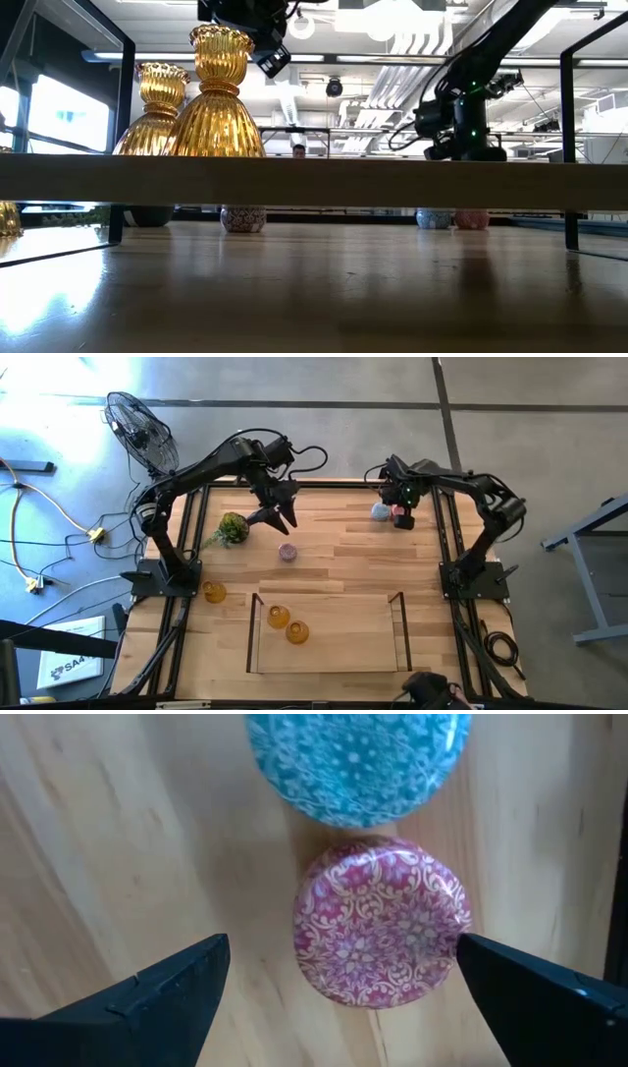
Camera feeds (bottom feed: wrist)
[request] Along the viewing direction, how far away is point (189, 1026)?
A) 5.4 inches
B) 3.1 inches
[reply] B) 3.1 inches
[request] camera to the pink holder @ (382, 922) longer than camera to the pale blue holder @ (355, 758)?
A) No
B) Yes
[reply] B) Yes
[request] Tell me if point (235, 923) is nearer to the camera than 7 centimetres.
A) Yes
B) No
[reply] B) No
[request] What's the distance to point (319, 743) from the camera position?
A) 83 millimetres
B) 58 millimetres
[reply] A) 83 millimetres
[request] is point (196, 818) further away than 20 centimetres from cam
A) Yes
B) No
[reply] B) No
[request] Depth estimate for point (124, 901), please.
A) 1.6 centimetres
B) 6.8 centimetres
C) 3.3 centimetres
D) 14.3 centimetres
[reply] D) 14.3 centimetres
